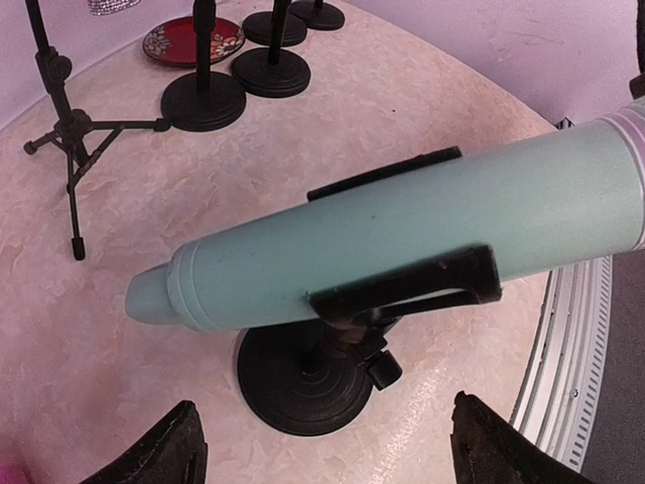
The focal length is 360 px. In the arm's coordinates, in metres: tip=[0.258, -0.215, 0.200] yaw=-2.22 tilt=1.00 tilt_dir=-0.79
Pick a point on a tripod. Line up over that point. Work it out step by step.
Tripod: pixel (73, 125)
Going straight down, the gripper lands at: (278, 427)
Offset right in the picture ≈ -0.216 m
Offset up in the picture ≈ 0.228 m
Picture right, in the arm's axes = (cos(yaw), sin(yaw)) = (cos(-2.22), sin(-2.22)) = (-0.605, -0.797)
Picture up, in the arm's axes = (-sin(yaw), cos(yaw)) = (0.797, -0.605)
Move = offset right · picture right + offset up · picture up = -0.216 · (-0.605, -0.797) + 0.228 · (0.797, -0.605) = (0.312, 0.034) m
Target = tip + move = (0.258, -0.215) + (0.312, 0.034) = (0.570, -0.181) m
Length of the move = √(0.312² + 0.034²) = 0.314 m
Lined up already (within 0.02 m)? 0.314 ≥ 0.02, so no
